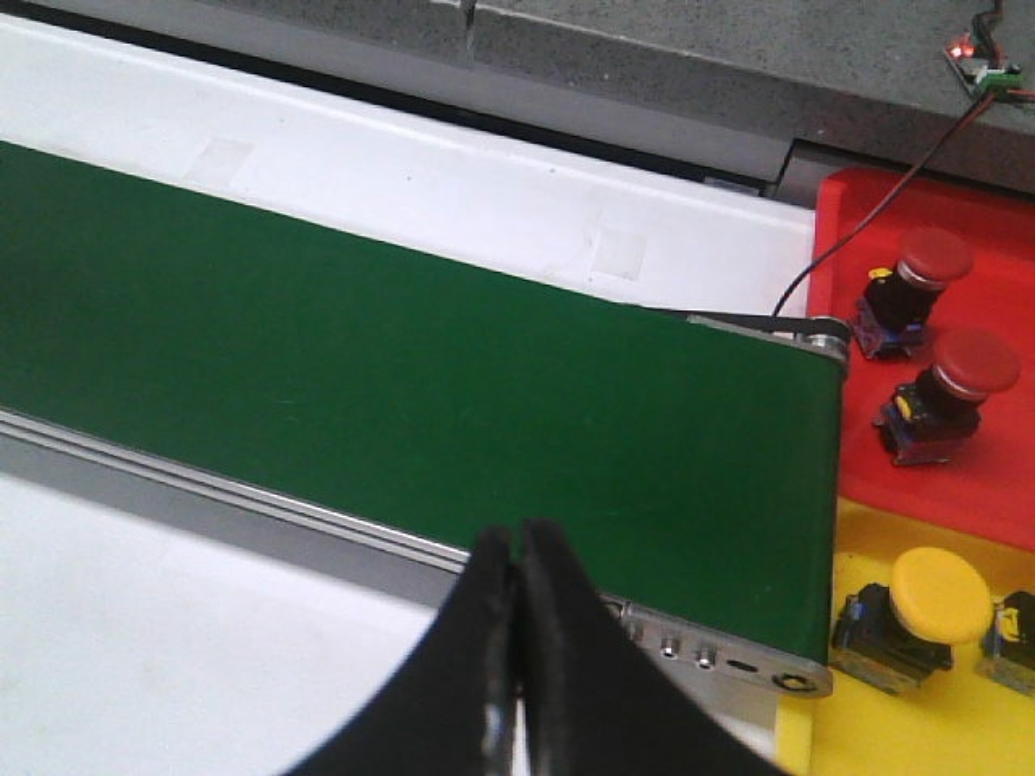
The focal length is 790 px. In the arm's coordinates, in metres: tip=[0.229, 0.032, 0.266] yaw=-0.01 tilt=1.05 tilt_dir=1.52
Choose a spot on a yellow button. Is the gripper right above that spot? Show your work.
Yellow button: at (940, 594)
Spot straight below the gripper: below the picture
Offset right in the picture ≈ 0.167 m
Offset up in the picture ≈ 0.077 m
Picture right, in the arm's axes = (cos(yaw), sin(yaw)) = (cos(-0.01), sin(-0.01)) = (1.000, -0.010)
Picture up, in the arm's axes = (-sin(yaw), cos(yaw)) = (0.010, 1.000)
Move = offset right * picture right + offset up * picture up = 0.167 * (1.000, -0.010) + 0.077 * (0.010, 1.000) = (0.168, 0.075) m
Goal = tip + move = (0.229, 0.032) + (0.168, 0.075) = (0.397, 0.107) m
Length of the move = sqrt(0.168^2 + 0.075^2) = 0.184 m
Lined up (within 0.02 m)? 0.184 >= 0.02, so no
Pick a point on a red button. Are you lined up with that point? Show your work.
Red button: at (935, 254)
Spot straight below the gripper: below the picture
Offset right in the picture ≈ 0.225 m
Offset up in the picture ≈ 0.258 m
Picture right, in the arm's axes = (cos(yaw), sin(yaw)) = (cos(-0.01), sin(-0.01)) = (1.000, -0.010)
Picture up, in the arm's axes = (-sin(yaw), cos(yaw)) = (0.010, 1.000)
Move = offset right * picture right + offset up * picture up = 0.225 * (1.000, -0.010) + 0.258 * (0.010, 1.000) = (0.228, 0.256) m
Goal = tip + move = (0.229, 0.032) + (0.228, 0.256) = (0.457, 0.288) m
Length of the move = sqrt(0.228^2 + 0.256^2) = 0.343 m
Lined up (within 0.02 m)? 0.343 >= 0.02, so no
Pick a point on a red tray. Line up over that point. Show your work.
Red tray: at (979, 493)
Spot straight below the gripper: below the picture
Offset right in the picture ≈ 0.250 m
Offset up in the picture ≈ 0.164 m
Picture right, in the arm's axes = (cos(yaw), sin(yaw)) = (cos(-0.01), sin(-0.01)) = (1.000, -0.010)
Picture up, in the arm's axes = (-sin(yaw), cos(yaw)) = (0.010, 1.000)
Move = offset right * picture right + offset up * picture up = 0.250 * (1.000, -0.010) + 0.164 * (0.010, 1.000) = (0.252, 0.162) m
Goal = tip + move = (0.229, 0.032) + (0.252, 0.162) = (0.481, 0.194) m
Length of the move = sqrt(0.252^2 + 0.162^2) = 0.300 m
Lined up to begin with (within 0.02 m)? 0.300 >= 0.02, so no
